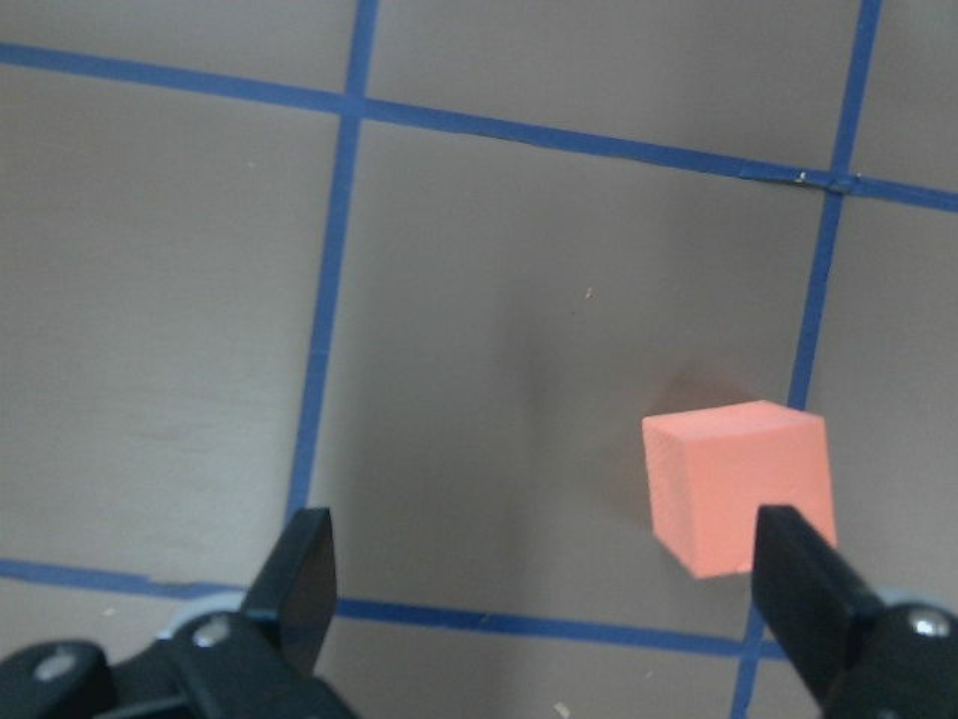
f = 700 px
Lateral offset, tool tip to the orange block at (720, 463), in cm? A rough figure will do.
right 8 centimetres
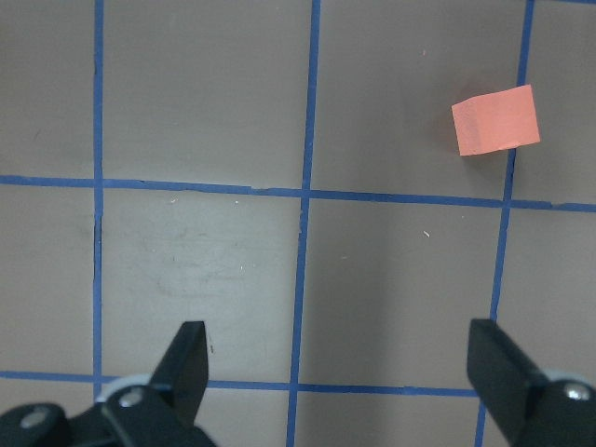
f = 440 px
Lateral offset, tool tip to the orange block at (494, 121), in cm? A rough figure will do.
right 18 centimetres
